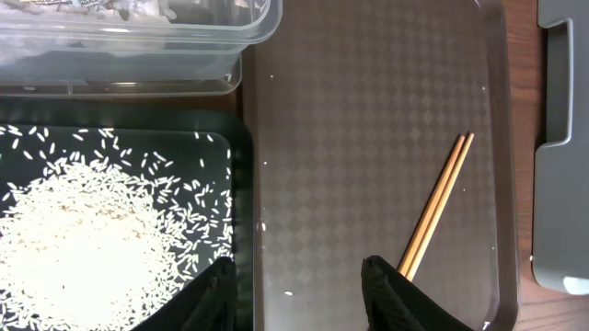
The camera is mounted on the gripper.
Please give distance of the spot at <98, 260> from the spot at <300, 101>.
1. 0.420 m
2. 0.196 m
2
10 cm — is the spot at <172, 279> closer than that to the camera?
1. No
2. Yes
1
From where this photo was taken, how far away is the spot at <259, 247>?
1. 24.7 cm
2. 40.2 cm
1
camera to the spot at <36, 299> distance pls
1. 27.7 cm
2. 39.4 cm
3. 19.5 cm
3
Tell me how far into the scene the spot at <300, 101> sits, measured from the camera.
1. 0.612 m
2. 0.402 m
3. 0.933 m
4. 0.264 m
4
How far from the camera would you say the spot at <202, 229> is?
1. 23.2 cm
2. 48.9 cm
1
